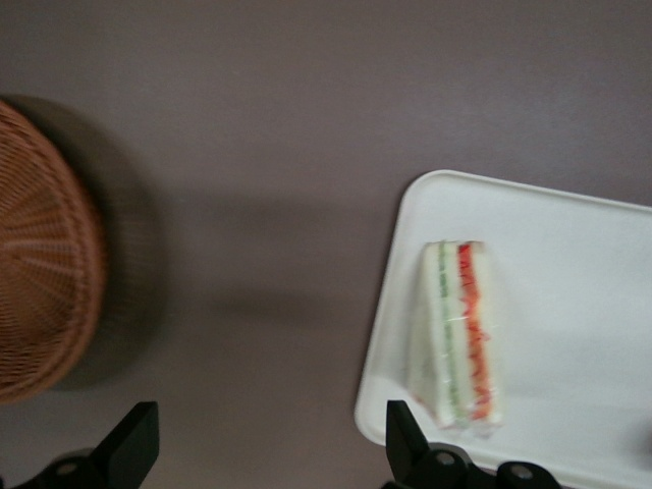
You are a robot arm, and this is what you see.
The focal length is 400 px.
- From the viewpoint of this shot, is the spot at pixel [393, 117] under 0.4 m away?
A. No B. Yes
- B. Yes
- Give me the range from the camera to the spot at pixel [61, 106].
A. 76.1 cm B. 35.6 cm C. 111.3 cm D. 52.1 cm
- B. 35.6 cm
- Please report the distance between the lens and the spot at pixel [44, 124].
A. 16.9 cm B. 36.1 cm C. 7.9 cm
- B. 36.1 cm
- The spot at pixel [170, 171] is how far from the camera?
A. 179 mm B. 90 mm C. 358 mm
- C. 358 mm
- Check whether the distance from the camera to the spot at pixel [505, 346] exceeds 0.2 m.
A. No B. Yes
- B. Yes
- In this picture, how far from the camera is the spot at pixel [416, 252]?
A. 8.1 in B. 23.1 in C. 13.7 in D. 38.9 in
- C. 13.7 in
